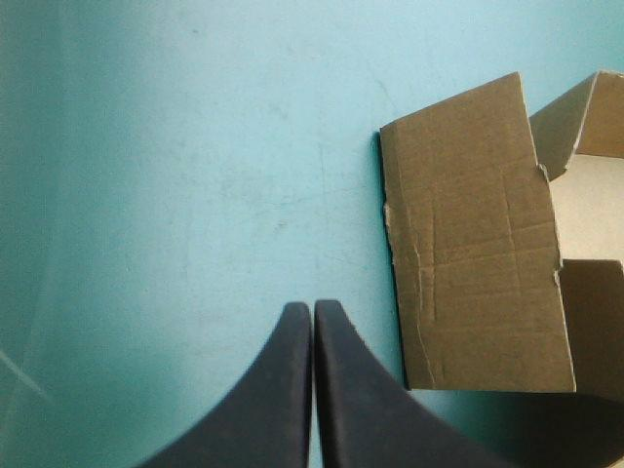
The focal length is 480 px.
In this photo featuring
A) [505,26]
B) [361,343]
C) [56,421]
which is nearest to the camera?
[361,343]

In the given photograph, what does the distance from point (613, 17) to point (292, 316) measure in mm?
589

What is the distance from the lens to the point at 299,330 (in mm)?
99

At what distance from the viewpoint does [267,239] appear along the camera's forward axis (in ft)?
1.01

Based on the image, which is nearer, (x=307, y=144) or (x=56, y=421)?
(x=56, y=421)

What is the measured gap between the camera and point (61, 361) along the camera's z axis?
0.815 ft

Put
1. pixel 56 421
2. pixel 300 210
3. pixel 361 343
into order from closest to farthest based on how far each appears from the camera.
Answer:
pixel 361 343 < pixel 56 421 < pixel 300 210

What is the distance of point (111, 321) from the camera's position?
26.2 cm

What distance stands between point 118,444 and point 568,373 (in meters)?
0.23

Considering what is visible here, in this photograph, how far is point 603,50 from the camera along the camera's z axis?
504mm

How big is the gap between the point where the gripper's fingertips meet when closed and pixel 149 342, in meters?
0.18

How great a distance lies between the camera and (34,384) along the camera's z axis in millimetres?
241

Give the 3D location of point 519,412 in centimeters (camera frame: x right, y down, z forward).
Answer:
(14.7, 14.2, 33.9)

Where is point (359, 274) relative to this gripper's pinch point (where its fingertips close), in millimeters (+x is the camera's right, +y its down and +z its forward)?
(33, 12, 206)

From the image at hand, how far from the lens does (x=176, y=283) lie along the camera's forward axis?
28.0 cm

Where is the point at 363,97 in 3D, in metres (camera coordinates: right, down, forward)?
(0.042, -0.086, 0.371)

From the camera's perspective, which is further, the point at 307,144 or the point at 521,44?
the point at 521,44

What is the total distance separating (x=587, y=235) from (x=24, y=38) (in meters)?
0.42

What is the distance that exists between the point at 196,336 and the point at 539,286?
0.616ft

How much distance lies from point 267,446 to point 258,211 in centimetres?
25.3

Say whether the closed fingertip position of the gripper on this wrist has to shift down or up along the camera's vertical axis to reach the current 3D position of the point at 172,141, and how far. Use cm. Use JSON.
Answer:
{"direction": "up", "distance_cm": 7.5}

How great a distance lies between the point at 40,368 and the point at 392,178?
23.9 cm

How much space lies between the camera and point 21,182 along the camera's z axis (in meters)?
0.27

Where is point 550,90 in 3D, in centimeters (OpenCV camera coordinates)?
(22.6, -11.2, 45.5)

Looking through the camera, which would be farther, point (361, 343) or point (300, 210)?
point (300, 210)

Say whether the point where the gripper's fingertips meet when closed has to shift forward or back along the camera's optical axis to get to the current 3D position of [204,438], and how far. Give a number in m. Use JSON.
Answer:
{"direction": "back", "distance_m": 0.055}

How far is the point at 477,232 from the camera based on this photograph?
282 millimetres
